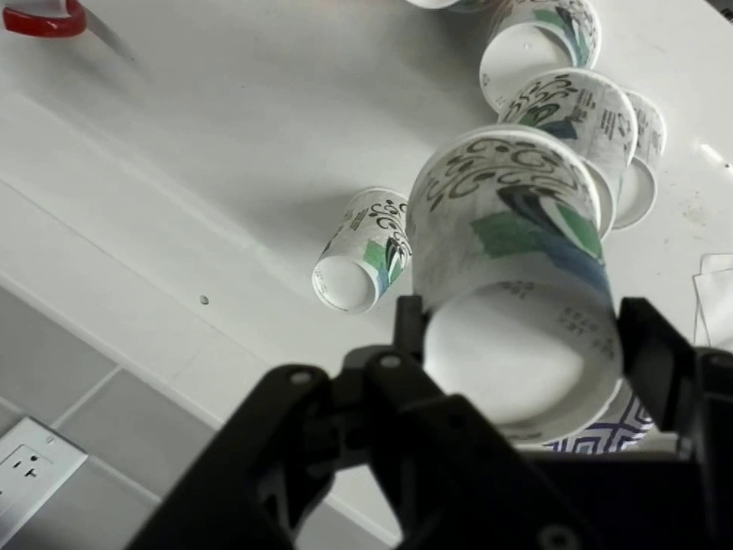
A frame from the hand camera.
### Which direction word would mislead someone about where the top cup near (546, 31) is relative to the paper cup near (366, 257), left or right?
Left.

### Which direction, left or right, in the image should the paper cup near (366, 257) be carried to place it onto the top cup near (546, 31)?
Right.

